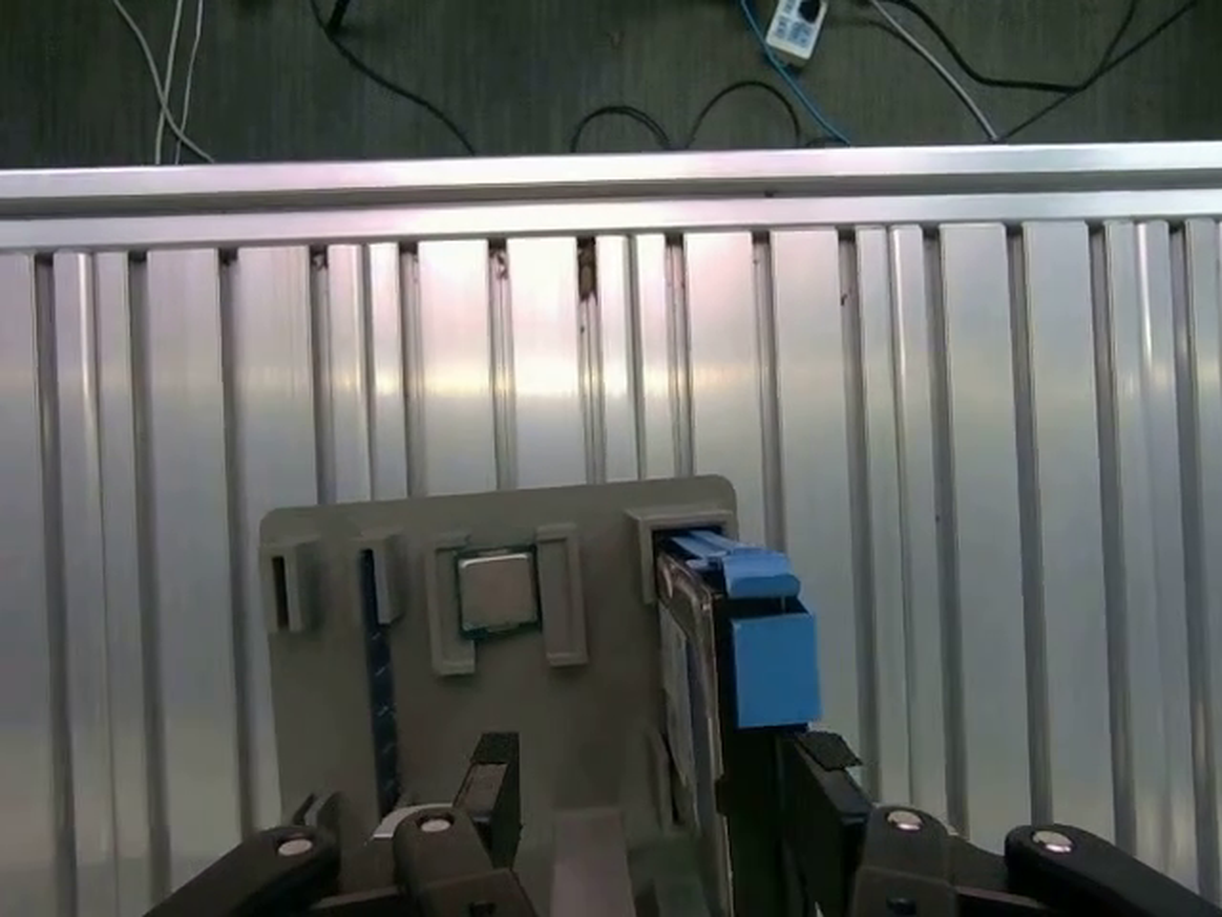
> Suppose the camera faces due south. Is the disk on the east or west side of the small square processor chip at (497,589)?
west
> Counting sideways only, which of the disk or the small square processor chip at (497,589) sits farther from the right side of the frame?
the small square processor chip
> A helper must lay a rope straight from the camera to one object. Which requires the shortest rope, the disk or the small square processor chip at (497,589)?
the disk
